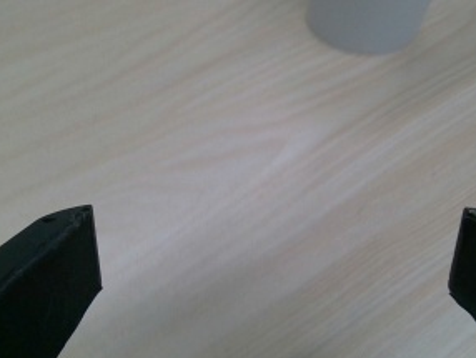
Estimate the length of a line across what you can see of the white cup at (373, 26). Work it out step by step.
Actual size ~ 7.4 cm
Opposite edges: (310, 26), (420, 26)
Size in the image = 420 - 310 = 110 px
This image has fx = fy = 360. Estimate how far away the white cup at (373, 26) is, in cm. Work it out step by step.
Distance = focal length * actual size / size in the image = 360 * 7.4 / 110 = 24.2 cm
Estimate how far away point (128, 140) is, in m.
0.213
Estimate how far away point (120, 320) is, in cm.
16.0
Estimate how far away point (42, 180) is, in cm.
19.9
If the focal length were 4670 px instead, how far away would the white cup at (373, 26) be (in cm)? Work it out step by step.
Distance = focal length * actual size / size in the image = 4670 * 7.4 / 110 = 314.2 cm
